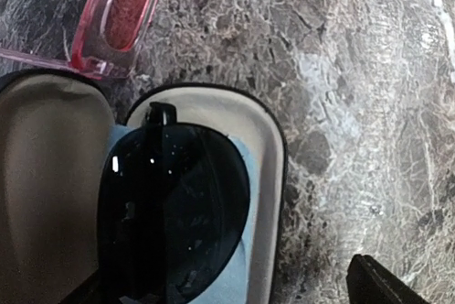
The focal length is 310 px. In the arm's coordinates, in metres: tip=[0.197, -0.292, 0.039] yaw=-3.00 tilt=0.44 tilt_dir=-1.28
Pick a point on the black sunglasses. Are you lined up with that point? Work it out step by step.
Black sunglasses: at (172, 220)
Going straight down, the gripper lands at: (240, 276)
Error right in the image ≈ -0.019 m
Error up in the image ≈ 0.022 m
Image right, in the arm's axes = (cos(yaw), sin(yaw)) = (cos(-3.00), sin(-3.00)) = (-0.990, -0.141)
Image up, in the arm's axes = (-sin(yaw), cos(yaw)) = (0.141, -0.990)
Move = error right × image right + error up × image up = -0.019 × (-0.990, -0.141) + 0.022 × (0.141, -0.990) = (0.022, -0.019) m
Target = tip + move = (0.197, -0.292) + (0.022, -0.019) = (0.219, -0.311) m
Length of the move = √(0.022² + (-0.019)²) = 0.029 m
Lined up (within 0.02 m)? 0.029 ≥ 0.02, so no
